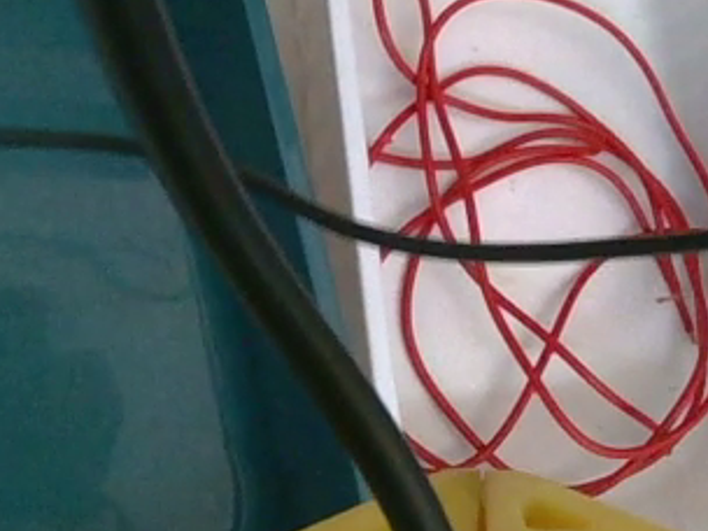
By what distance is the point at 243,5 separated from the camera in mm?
215

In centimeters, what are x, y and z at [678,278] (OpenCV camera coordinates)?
(11.9, 0.5, 32.8)

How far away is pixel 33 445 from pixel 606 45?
0.746ft

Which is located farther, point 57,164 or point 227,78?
point 57,164

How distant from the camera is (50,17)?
0.259m

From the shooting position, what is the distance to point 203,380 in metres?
0.267

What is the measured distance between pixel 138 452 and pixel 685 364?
0.624 feet

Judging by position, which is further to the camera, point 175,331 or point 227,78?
point 175,331

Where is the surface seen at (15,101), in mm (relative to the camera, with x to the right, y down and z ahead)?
(-91, -45, 255)

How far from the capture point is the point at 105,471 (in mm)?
259

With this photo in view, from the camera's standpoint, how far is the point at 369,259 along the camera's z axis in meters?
0.222

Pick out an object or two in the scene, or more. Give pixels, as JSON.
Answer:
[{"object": "black cable", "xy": [159, 87]}]

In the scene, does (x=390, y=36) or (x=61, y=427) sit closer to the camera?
(x=61, y=427)

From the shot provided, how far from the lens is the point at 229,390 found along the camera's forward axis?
26.8 cm

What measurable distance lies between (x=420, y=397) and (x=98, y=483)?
95mm

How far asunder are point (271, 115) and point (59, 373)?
9.5 centimetres

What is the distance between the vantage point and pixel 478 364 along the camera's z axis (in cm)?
29.9

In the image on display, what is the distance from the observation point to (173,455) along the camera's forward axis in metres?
0.264
